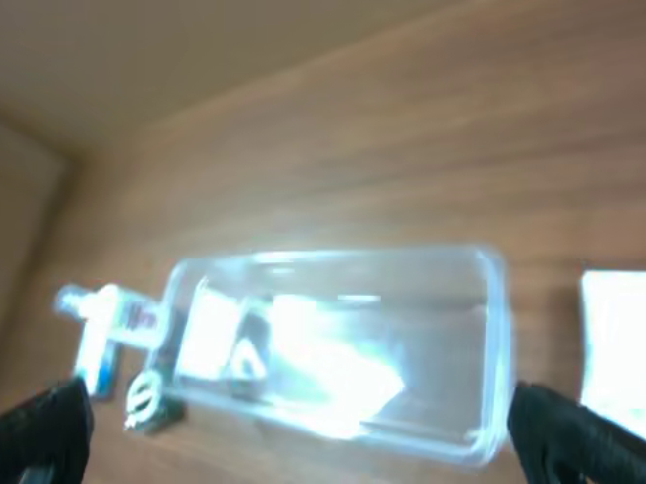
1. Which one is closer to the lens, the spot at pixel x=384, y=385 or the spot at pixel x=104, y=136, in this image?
the spot at pixel x=384, y=385
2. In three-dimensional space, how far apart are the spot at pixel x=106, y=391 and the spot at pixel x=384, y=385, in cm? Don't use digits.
forty centimetres
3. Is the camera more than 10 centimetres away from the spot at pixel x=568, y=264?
yes
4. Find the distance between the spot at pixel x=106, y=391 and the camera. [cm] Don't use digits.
fifty-eight centimetres
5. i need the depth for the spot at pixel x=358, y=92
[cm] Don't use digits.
fifty-five centimetres
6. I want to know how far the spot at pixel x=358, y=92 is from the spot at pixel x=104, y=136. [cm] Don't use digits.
sixty-one centimetres
